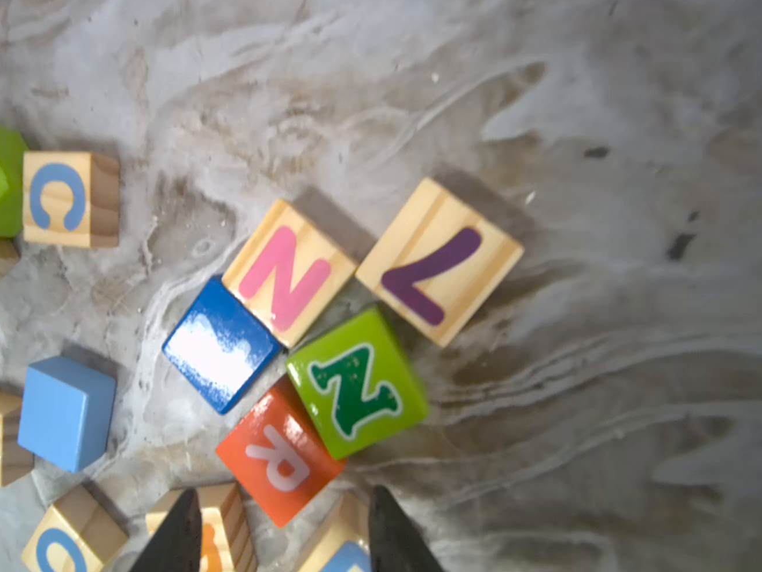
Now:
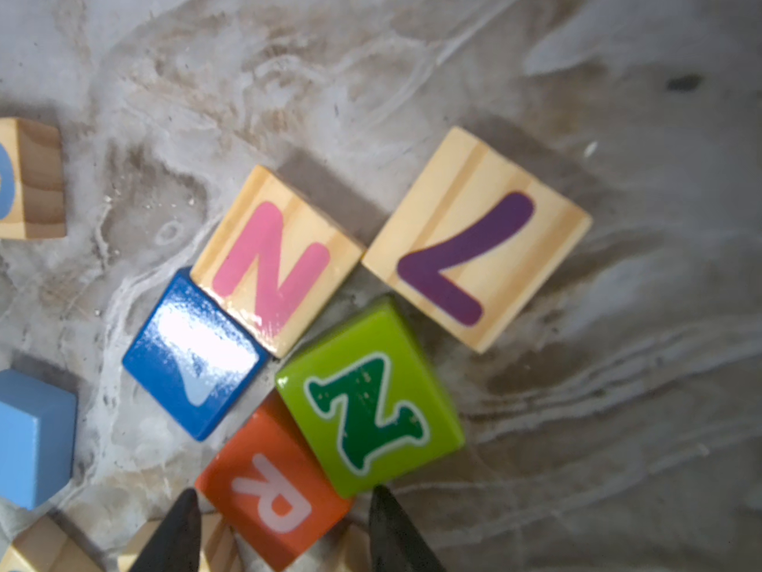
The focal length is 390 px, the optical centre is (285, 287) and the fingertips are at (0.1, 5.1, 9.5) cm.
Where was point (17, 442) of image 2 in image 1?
[67, 414]
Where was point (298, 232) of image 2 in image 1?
[307, 250]
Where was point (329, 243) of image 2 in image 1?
[331, 260]
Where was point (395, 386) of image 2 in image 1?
[377, 369]
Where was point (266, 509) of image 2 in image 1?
[273, 471]
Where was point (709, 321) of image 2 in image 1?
[620, 332]
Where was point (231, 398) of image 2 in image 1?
[249, 379]
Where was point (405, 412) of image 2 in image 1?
[384, 389]
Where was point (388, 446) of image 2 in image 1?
[371, 416]
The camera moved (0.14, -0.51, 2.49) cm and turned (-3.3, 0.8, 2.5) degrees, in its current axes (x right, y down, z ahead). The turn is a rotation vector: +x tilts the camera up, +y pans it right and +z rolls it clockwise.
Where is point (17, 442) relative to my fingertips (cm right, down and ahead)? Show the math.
Same point in image 1: (67, 414)
Lens distortion: small
With the camera's turn undone = (67, 414) rotated by (3.3, -0.8, -2.5) degrees = (69, 400)
Shift in x = 69 - 17 = 52 px
Pixels from centre = 69 - 285 = -216 px
Depth = (focal length * move right - pixels from centre * move ahead) / shift = (390 * 0.14 - (-216) * 2.49) / 52 = (54.6 - (-537.84)) / 52 = 592.44 / 52 = 11.4 cm
Right of the camera ~ -7.9 cm
Down from the camera ~ 4.2 cm
Offset = (right, down, depth) - fingertips = (-7.9, 4.2, 11.4) - (0.1, 5.1, 9.5) = (-8.0, -0.9, 1.9) cm
Between the fingers? no
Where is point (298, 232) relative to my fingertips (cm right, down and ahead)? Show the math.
Same point in image 1: (307, 250)
Lens distortion: small
With the camera's turn undone = (307, 250) rotated by (3.3, -0.8, -2.5) degrees = (300, 226)
Shift in y = 226 - 232 = -6 px, too small to triangulate
Depth ~ 8.3 cm
Right of the camera = (x - centre x) * depth / focal length = (298 - 285) * 8.3 / 390 = 0.3 cm
Down from the camera = (y - centre y) * depth / focal length = (232 - 287) * 8.3 / 390 = -1.2 cm
Offset = (right, down, depth) - fingertips = (0.3, -1.2, 8.3) - (0.1, 5.1, 9.5) = (0.2, -6.3, -1.2) cm
Between the fingers? no
